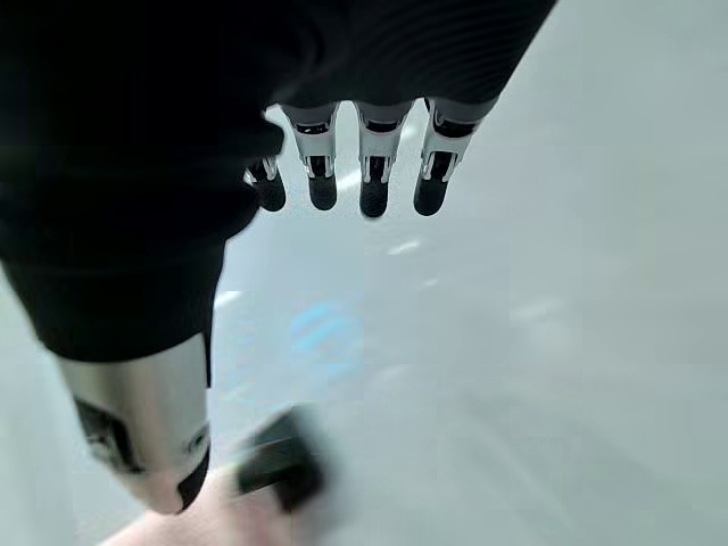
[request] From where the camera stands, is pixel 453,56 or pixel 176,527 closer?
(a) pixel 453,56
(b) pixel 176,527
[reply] (a) pixel 453,56
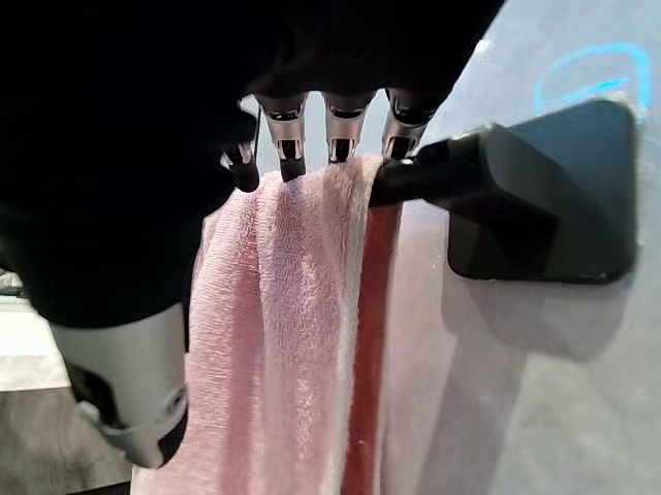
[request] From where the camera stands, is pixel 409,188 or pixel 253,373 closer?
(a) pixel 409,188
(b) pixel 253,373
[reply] (a) pixel 409,188
